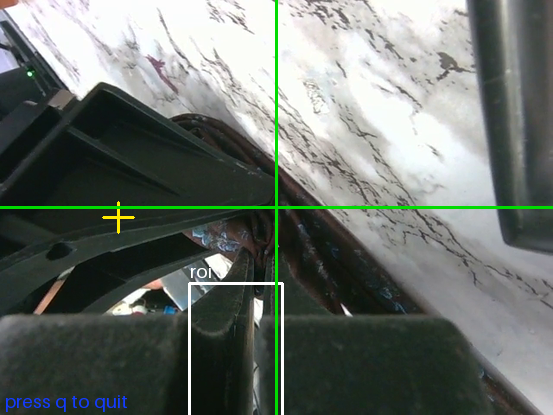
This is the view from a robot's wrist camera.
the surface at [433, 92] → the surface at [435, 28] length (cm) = 1.4
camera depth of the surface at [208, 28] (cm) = 12.8
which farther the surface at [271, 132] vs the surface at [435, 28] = surface at [271, 132]
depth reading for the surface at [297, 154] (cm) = 13.0
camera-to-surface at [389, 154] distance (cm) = 9.7
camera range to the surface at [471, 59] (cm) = 6.8
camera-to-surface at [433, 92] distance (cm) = 7.7
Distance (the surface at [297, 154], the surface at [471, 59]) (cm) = 7.1
